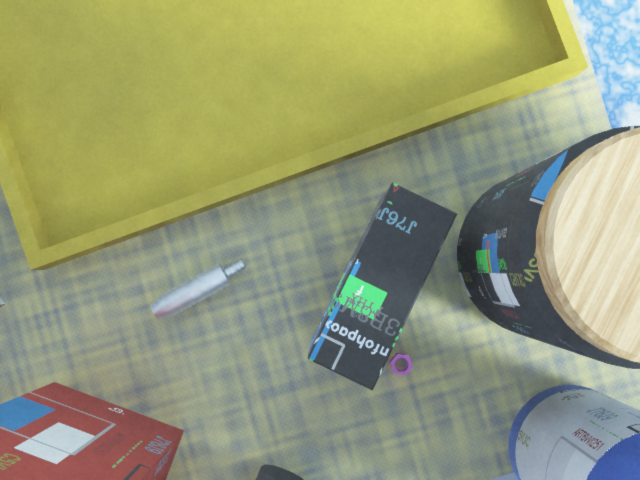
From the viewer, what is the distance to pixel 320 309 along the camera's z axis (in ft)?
1.289

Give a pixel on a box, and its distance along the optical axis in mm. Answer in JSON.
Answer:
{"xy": [380, 285], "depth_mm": 317}

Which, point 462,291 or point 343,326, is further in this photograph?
point 462,291

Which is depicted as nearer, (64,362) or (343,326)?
(343,326)

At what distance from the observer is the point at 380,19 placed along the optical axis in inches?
15.55

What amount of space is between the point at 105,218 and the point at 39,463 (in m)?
0.145

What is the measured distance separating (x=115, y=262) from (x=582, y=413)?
0.228 m

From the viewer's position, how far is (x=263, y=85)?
394 mm

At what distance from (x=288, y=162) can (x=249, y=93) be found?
1.76 inches

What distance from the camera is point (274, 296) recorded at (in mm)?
393

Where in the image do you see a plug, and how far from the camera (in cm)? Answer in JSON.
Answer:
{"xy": [195, 289], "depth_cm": 38.2}

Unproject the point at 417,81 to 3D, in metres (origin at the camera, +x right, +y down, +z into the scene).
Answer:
(0.048, -0.078, 0.394)

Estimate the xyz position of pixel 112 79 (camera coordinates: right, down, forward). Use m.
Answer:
(-0.103, -0.080, 0.395)

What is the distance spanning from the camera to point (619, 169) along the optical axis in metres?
0.241

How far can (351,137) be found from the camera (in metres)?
0.377

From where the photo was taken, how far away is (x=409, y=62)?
0.394m

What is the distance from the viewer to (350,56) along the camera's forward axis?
15.53 inches

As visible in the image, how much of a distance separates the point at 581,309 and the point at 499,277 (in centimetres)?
6.0
